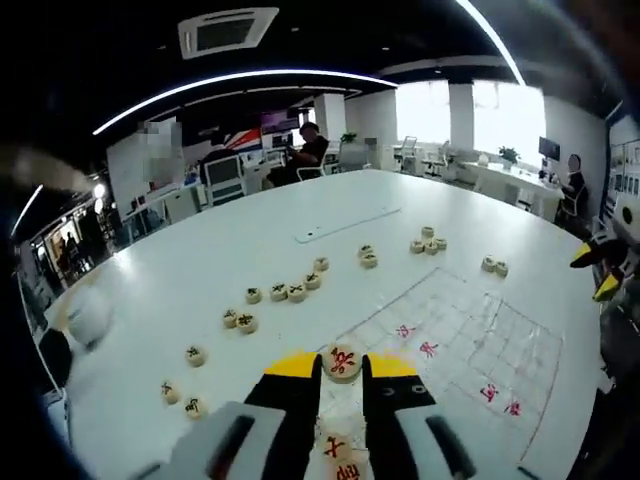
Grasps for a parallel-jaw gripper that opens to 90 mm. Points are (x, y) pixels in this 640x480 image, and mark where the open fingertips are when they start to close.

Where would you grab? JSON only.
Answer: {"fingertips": [[354, 258], [379, 256]]}

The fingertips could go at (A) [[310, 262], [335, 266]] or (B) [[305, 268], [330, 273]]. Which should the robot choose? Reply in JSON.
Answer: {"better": "A", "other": "slips"}

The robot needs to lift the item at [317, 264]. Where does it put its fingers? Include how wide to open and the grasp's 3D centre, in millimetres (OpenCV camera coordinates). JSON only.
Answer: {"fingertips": [[306, 262], [338, 268]], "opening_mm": 58, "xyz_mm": [-22, 11, 339]}

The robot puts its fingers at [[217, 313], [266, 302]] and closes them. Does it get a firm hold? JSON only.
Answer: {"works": false, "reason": "slips"}

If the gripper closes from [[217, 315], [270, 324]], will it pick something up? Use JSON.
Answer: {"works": true}

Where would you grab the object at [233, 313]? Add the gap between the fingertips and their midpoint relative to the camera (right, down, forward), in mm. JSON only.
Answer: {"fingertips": [[230, 335], [248, 310]], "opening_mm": 46, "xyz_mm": [-124, 82, 244]}

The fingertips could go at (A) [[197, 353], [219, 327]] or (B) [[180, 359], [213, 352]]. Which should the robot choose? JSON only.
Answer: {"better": "B", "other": "finger_hits_object"}

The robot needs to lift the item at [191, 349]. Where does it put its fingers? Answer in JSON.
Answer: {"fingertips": [[184, 369], [208, 344]]}

